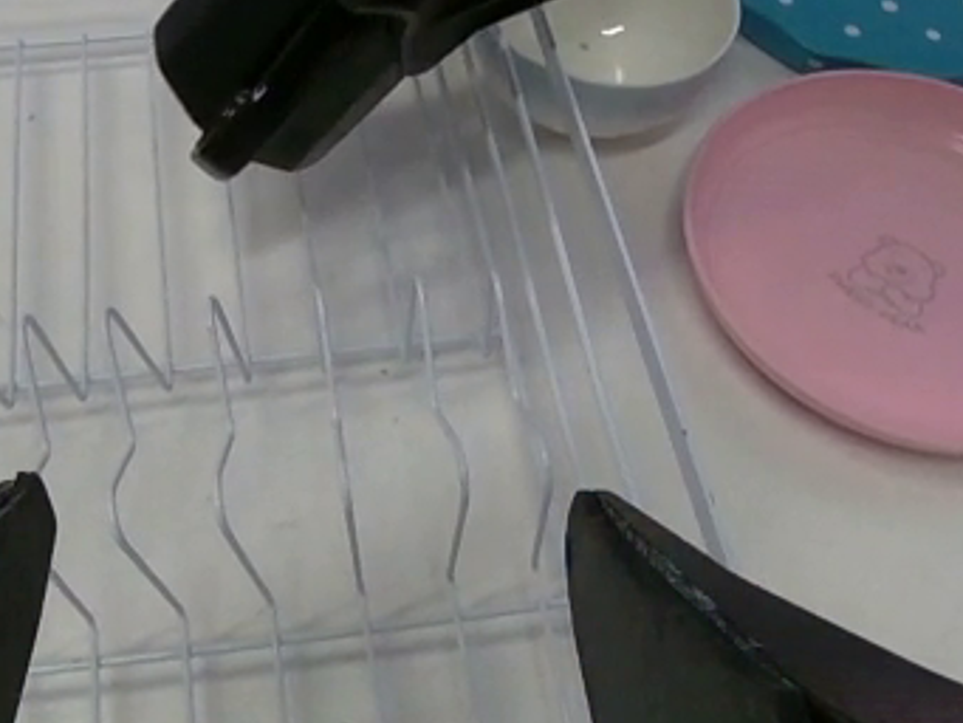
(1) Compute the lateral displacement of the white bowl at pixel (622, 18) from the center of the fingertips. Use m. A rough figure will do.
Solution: 0.13 meters to the right
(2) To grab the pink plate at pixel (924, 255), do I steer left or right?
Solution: Right
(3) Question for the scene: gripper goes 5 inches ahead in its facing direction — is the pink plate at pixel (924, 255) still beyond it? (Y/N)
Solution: Y
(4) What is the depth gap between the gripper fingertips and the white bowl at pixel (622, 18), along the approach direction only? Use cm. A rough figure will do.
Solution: 39 centimeters
